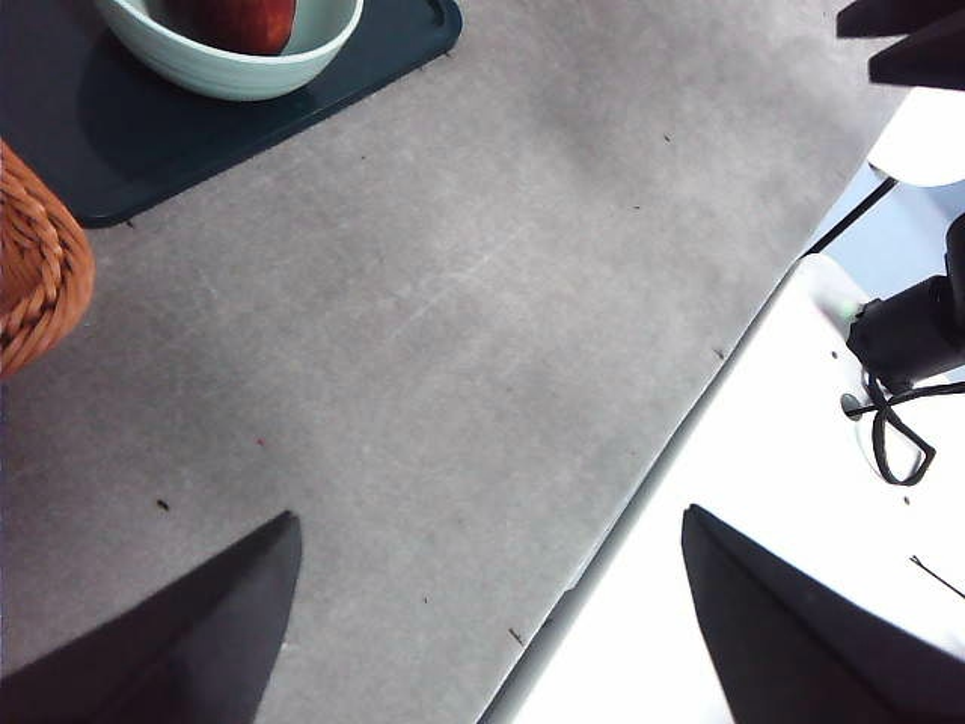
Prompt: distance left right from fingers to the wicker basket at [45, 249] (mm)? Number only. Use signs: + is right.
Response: -144

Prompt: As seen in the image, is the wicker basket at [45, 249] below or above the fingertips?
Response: above

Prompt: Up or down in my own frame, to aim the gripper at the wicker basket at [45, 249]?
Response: up

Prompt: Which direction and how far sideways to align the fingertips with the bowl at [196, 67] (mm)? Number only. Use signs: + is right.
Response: -125

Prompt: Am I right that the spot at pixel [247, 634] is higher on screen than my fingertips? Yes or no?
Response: no

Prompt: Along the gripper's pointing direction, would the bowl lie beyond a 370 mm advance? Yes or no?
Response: no

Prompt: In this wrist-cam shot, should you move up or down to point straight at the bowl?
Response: up

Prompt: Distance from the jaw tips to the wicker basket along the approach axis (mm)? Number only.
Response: 113

